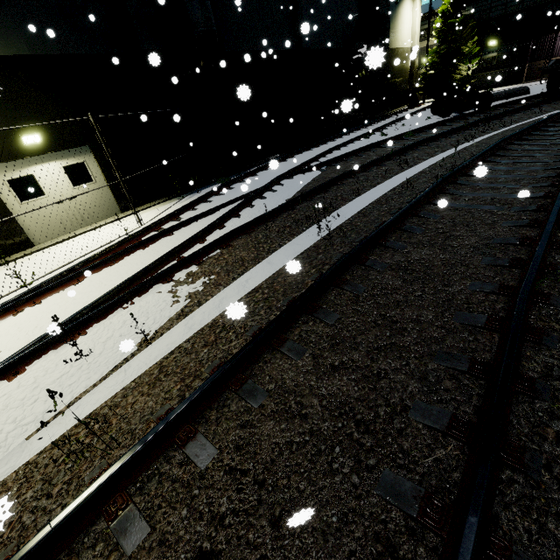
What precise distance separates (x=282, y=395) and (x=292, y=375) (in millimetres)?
241

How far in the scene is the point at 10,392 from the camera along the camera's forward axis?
10.8ft

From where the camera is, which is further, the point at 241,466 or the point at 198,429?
the point at 198,429

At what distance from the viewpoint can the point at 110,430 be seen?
272cm

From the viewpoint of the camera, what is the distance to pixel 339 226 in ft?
20.0

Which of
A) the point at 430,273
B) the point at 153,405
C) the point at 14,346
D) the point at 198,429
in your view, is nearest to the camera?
the point at 198,429

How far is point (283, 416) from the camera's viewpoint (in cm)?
247

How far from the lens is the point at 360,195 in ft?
24.9

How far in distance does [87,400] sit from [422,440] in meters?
3.46

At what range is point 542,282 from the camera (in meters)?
3.07

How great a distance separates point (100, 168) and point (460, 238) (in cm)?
1150

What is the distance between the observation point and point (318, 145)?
15.9 meters

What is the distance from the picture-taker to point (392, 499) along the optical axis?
182 cm

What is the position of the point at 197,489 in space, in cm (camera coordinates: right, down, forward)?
(-62, 157, 210)

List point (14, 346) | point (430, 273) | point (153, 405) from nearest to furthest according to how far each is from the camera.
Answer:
point (153, 405) → point (430, 273) → point (14, 346)

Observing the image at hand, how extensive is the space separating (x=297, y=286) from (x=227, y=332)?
1.23 meters

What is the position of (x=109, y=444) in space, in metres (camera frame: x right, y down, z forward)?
(-1.55, 1.50, 2.55)

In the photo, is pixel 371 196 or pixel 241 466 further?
pixel 371 196

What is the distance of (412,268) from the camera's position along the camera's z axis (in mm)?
4031

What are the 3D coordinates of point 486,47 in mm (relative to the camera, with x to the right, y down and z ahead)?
(20284, -22868, 27562)

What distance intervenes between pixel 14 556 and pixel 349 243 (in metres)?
4.99

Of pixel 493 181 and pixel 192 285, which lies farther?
pixel 493 181

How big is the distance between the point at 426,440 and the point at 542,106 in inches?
737
